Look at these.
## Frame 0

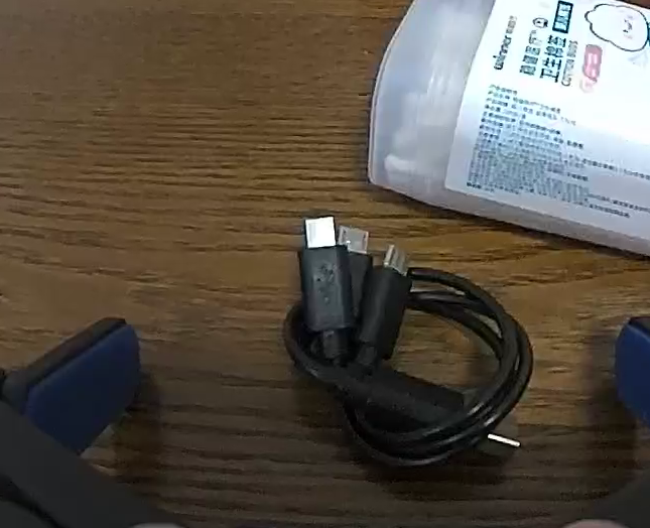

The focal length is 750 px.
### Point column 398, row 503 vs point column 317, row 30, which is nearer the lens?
Point column 398, row 503.

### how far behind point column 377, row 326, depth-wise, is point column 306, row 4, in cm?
Approx. 11.1cm.

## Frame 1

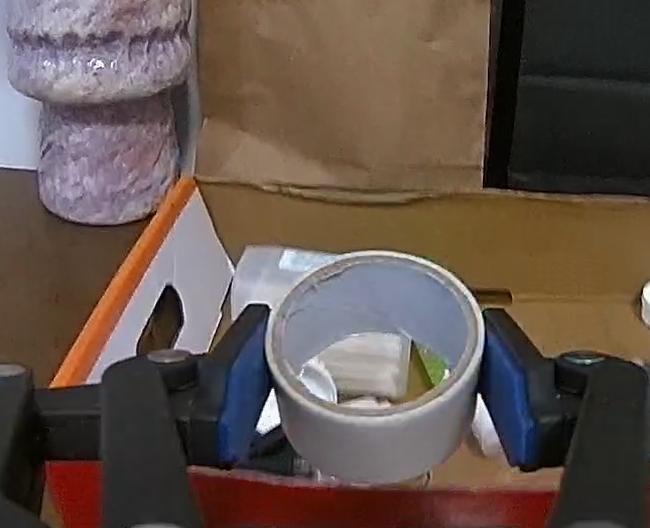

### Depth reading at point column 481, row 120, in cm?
Approx. 49.4cm.

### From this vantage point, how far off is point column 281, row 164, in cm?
Approx. 52.9cm.

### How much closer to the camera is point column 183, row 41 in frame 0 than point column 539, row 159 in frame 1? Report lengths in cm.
21.2cm.

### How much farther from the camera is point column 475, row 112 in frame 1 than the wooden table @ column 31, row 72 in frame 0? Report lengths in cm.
25.2cm.

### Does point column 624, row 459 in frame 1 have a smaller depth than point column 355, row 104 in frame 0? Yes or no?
Yes.

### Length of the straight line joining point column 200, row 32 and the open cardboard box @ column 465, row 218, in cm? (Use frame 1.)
Approx. 23.9cm.

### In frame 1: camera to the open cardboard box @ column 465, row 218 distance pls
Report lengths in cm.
Approx. 42.7cm.

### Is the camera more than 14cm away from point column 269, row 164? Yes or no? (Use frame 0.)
Yes.

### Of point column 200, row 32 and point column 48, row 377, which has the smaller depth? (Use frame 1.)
Point column 48, row 377.

